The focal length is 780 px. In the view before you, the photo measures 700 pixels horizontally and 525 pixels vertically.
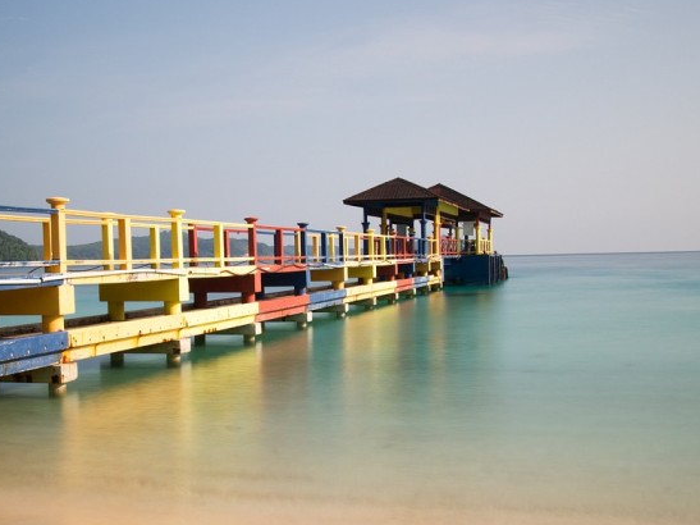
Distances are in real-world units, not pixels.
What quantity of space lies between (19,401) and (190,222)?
4108 millimetres

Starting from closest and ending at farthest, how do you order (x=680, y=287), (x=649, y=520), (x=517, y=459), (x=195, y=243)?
(x=649, y=520) → (x=517, y=459) → (x=195, y=243) → (x=680, y=287)

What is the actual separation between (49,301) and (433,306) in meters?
19.6

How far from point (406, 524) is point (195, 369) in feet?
24.6

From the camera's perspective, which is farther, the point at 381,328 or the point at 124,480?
the point at 381,328

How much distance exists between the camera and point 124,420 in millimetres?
7779

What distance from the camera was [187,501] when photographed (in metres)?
5.03

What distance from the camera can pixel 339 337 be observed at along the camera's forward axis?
1658cm

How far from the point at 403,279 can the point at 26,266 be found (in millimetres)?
22262

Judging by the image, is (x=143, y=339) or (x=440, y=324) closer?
(x=143, y=339)

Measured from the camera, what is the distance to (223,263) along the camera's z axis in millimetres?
13707

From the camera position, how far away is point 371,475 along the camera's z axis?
581 cm

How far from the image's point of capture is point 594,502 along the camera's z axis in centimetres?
519

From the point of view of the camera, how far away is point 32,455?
246 inches

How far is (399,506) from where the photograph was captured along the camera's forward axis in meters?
5.00

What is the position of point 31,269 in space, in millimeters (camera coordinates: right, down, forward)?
(-3678, 81, 8819)

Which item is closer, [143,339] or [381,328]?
[143,339]

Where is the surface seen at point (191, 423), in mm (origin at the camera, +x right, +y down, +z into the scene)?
(-1601, 1621, 7753)

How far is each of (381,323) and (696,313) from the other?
11751mm

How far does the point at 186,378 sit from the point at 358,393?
8.55 ft

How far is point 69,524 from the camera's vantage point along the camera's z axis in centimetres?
444

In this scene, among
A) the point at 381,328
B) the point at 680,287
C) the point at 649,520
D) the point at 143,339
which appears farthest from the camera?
the point at 680,287

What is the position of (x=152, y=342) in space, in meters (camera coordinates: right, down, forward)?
(-2.82, 1.14, 11.00)
